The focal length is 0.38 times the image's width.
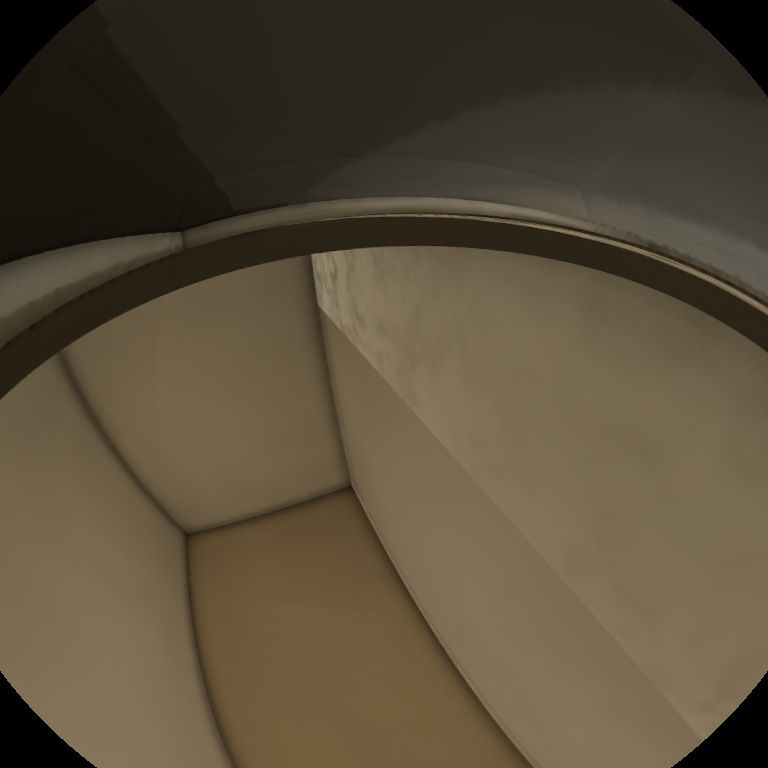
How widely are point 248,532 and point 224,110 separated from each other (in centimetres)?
71.4

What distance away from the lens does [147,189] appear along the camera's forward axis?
8.49 inches

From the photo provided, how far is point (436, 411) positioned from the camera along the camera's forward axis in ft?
0.562

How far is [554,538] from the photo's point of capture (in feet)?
0.318

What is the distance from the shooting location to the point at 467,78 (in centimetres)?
10.1

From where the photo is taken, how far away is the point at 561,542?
9.3cm

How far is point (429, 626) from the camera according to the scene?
381 mm

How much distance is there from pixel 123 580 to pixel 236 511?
0.325 m

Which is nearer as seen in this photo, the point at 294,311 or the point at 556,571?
the point at 556,571

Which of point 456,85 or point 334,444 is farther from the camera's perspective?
point 334,444

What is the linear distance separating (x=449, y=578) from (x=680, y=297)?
0.962 ft

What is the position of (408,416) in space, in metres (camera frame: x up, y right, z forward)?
(-0.024, 0.018, 0.215)

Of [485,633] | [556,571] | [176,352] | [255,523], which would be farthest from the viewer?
[255,523]

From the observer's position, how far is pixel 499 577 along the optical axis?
0.145m

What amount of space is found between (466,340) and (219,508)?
2.118ft

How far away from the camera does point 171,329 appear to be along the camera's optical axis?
13.24 inches

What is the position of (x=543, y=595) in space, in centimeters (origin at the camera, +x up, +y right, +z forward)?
(-11.1, 8.3, 10.6)

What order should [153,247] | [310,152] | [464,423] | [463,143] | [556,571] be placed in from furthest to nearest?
[153,247] → [310,152] → [463,143] → [464,423] → [556,571]

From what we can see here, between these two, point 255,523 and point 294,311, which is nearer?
point 294,311

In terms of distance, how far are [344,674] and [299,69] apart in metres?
0.697

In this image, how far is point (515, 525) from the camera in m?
0.122

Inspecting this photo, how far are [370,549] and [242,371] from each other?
42.3 centimetres

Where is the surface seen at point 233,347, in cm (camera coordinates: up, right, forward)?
(5.5, -22.8, 39.6)
